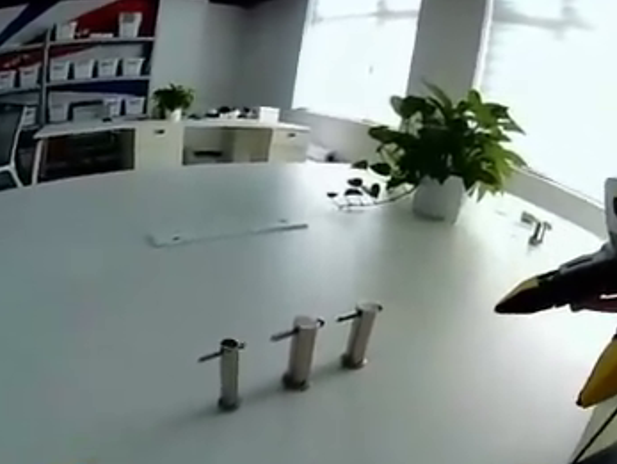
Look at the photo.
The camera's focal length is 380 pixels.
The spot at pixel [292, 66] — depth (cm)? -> 454.5 cm.
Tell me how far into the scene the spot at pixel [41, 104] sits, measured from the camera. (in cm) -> 392.3 cm.
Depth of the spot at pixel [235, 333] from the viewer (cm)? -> 36.9 cm.
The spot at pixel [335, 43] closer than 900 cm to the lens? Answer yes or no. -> Yes.
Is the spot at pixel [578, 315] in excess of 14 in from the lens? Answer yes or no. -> Yes.
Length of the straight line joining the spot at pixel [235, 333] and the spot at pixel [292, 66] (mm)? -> 4752 mm.
